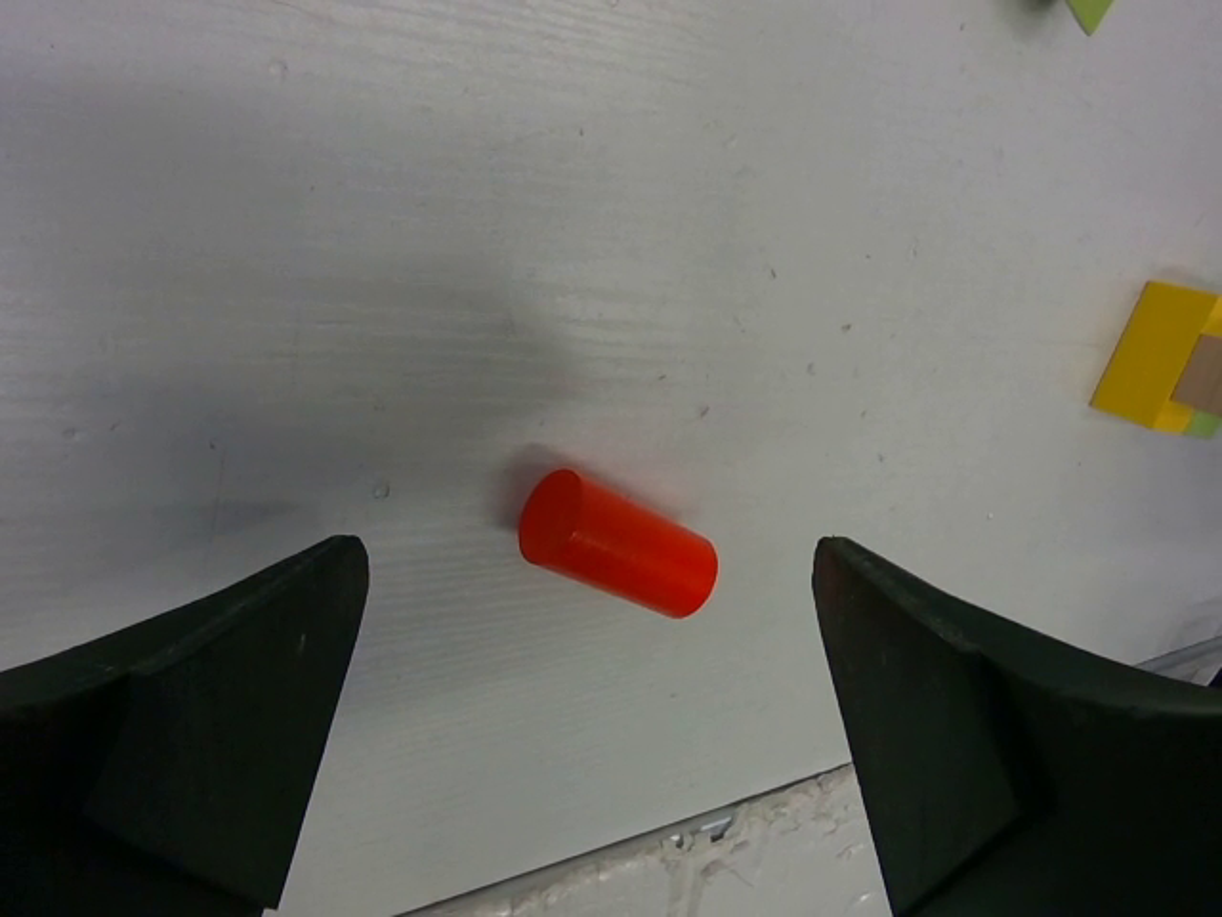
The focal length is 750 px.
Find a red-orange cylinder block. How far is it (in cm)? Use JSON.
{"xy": [579, 530], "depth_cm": 17.2}
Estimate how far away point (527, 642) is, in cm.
20.5
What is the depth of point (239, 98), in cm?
12.6
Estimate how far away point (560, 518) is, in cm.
17.4
